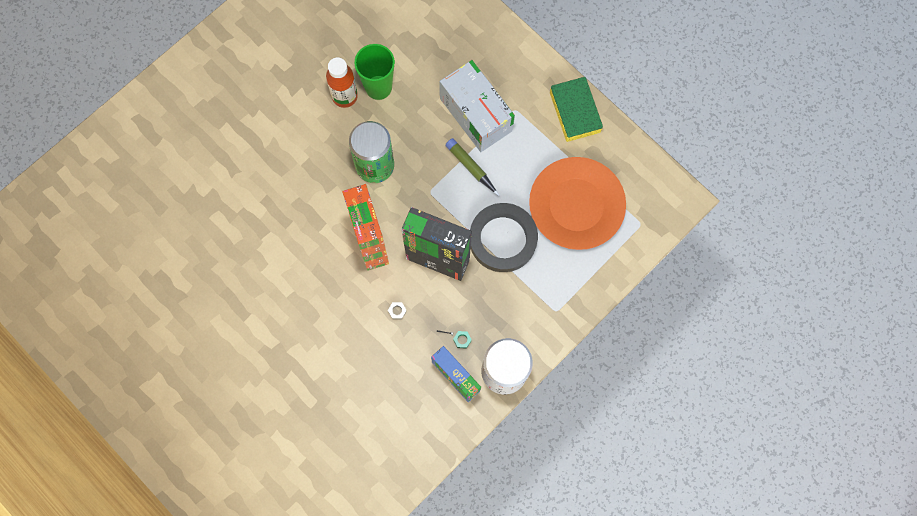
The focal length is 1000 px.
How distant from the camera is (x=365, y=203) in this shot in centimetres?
148.7

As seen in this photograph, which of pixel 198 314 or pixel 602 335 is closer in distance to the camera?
pixel 198 314

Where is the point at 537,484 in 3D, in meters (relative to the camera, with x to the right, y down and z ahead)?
(0.182, 0.519, 2.290)

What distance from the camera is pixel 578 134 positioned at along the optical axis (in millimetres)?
1675

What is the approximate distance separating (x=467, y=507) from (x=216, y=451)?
855 mm

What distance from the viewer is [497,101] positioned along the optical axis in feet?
5.36

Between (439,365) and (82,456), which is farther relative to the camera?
(439,365)

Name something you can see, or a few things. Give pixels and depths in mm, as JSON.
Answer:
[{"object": "plate", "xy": [577, 203], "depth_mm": 1666}, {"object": "can", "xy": [506, 365], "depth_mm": 1495}]

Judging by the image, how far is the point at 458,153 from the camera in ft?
5.48

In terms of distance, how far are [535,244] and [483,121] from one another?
0.22 metres

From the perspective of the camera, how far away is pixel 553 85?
169.5 cm

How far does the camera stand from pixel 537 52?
5.702 feet

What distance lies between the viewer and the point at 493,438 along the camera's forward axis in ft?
7.59

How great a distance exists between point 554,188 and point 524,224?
89 mm

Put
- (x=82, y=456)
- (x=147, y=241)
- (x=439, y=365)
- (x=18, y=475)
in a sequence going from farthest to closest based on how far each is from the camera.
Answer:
(x=147, y=241) → (x=439, y=365) → (x=82, y=456) → (x=18, y=475)

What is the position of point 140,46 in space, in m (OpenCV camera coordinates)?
(-0.811, -0.539, 2.541)

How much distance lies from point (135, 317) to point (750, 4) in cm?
177.4

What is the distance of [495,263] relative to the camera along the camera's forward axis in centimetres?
161.9
